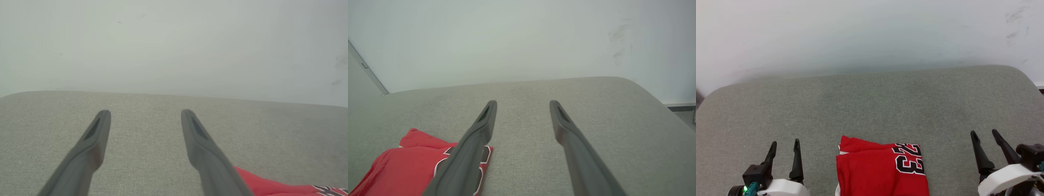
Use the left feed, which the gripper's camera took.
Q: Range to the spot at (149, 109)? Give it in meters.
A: 0.413 meters
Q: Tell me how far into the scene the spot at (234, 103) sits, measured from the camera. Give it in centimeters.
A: 49.9 centimeters
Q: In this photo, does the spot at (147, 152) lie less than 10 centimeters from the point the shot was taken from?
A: no
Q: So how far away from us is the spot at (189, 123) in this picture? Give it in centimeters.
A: 9.2 centimeters
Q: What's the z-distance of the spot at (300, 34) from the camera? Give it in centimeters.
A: 65.4 centimeters
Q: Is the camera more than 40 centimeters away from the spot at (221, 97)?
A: yes
